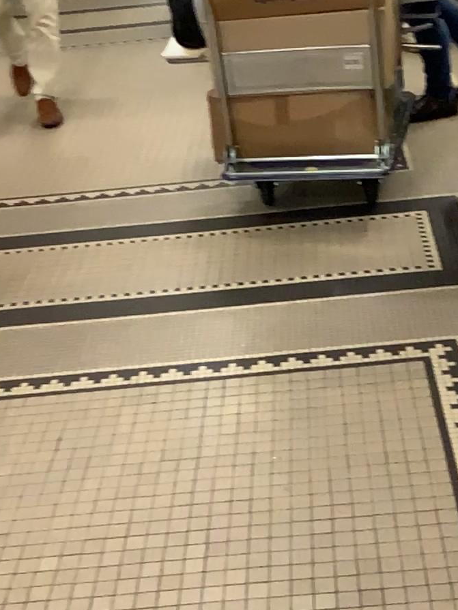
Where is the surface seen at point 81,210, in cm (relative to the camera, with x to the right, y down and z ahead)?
(-56, -36, 416)

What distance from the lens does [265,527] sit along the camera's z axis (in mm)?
2355

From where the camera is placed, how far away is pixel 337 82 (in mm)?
3555

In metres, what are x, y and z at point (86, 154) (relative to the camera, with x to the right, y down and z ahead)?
(-0.61, -0.65, 4.74)

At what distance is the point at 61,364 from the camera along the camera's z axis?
3.11 metres

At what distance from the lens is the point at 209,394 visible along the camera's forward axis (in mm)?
2872

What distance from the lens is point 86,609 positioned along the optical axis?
2.20 meters

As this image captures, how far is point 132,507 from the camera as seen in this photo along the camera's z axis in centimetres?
248

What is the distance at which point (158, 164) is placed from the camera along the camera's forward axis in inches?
178

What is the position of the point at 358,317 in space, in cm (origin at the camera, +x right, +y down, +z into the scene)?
(37, 4, 314)

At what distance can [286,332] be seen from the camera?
123 inches

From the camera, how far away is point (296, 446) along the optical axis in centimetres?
261
